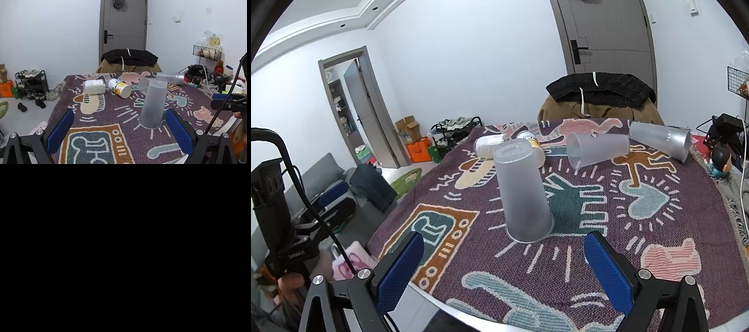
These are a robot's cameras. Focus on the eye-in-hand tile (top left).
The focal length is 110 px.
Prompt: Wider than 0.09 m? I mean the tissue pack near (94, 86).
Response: no

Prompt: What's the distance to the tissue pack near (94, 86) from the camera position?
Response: 49.3 cm

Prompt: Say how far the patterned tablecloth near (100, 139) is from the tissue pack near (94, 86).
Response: 26.7 cm

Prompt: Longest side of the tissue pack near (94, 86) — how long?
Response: 10.7 cm

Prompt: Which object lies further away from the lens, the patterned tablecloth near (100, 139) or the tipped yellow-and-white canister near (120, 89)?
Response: the tipped yellow-and-white canister

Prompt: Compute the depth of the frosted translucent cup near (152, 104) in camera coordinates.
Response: 29.7 cm

